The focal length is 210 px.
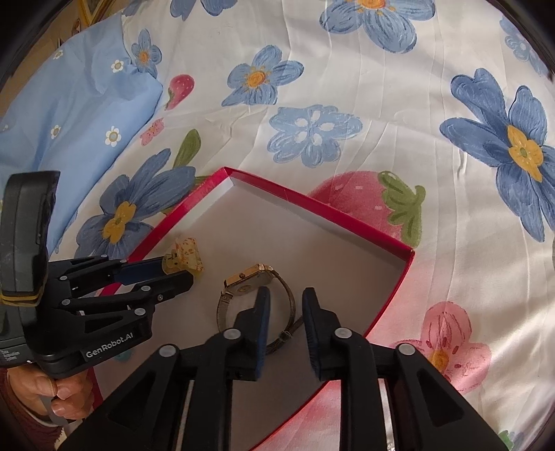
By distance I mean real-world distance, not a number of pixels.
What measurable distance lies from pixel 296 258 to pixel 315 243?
19mm

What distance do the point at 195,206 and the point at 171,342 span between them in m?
0.15

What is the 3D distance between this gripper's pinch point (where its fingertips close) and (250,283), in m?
0.03

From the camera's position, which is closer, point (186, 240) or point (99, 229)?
point (186, 240)

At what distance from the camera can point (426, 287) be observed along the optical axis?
0.391ft

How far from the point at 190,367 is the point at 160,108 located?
0.60 meters

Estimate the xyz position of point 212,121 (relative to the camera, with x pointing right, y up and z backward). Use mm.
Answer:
(-112, 184, -294)

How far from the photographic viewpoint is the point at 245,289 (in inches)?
6.01

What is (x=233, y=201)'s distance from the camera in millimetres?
222

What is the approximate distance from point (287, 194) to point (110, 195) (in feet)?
1.21

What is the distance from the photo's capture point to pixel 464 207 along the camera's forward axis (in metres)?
0.13

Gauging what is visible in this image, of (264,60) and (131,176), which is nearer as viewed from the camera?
(264,60)

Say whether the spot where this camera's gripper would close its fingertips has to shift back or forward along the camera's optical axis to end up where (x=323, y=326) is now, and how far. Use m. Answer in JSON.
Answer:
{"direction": "back", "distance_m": 0.044}

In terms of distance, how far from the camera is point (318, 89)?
0.25 m

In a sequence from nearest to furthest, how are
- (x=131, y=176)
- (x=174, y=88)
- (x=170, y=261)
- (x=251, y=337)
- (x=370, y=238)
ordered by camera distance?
(x=251, y=337), (x=370, y=238), (x=170, y=261), (x=131, y=176), (x=174, y=88)

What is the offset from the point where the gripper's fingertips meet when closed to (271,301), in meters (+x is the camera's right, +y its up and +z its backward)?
(-0.009, -0.010, -0.020)

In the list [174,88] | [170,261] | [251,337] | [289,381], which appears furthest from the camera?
[174,88]

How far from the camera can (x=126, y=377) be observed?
0.13 metres

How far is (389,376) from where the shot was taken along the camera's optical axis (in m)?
0.06

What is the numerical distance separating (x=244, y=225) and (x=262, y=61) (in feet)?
0.95

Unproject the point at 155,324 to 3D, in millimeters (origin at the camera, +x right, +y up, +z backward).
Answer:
(-119, -82, -163)

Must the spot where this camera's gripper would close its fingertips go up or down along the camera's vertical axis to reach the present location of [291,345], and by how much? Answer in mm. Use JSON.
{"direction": "down", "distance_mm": 34}

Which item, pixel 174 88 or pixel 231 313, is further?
pixel 174 88

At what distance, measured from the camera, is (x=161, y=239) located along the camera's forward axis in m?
0.21

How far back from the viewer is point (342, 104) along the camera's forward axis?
22.8 centimetres

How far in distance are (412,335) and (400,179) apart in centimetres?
13.2

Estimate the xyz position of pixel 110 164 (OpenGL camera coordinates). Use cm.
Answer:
(-42.9, 18.1, -37.9)
